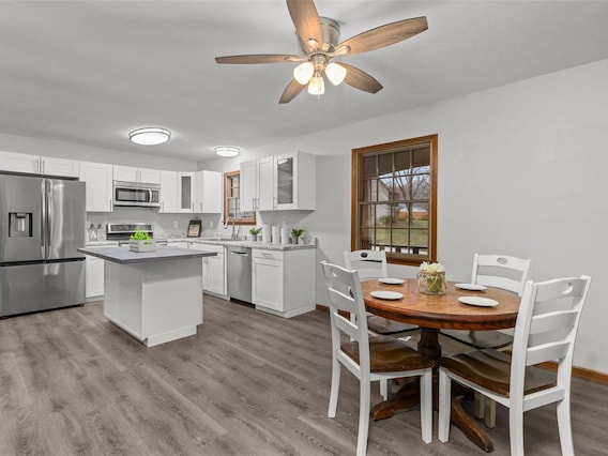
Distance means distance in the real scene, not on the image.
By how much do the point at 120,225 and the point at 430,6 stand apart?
5551 mm

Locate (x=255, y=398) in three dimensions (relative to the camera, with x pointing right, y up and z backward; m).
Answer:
(-0.34, -1.18, -2.37)

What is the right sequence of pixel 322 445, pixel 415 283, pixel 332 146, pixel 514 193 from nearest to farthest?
pixel 322 445 < pixel 415 283 < pixel 514 193 < pixel 332 146

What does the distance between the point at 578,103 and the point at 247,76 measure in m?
2.73

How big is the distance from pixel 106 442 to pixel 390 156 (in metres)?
3.70

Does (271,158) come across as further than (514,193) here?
Yes

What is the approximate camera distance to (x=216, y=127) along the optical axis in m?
4.54

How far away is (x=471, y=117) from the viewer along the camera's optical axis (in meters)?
3.37

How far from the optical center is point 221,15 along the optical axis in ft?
6.84

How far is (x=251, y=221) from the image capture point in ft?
19.1

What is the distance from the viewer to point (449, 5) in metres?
2.02

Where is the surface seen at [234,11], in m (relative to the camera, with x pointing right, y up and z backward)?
(-0.41, 1.30, -2.04)

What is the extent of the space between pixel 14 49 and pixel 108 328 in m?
2.79

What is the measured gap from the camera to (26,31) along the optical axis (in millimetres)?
2242

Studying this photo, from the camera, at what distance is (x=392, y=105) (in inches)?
146

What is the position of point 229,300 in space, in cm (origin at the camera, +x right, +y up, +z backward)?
(-113, -109, -515)

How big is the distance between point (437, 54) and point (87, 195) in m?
5.17

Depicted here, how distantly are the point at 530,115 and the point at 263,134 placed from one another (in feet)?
10.5

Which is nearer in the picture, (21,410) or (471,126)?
(21,410)

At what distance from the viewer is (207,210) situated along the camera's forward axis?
6250mm

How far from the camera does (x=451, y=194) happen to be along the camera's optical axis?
3520 mm

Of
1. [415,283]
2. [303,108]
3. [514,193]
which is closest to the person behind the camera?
[415,283]

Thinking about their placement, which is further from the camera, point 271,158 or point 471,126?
point 271,158
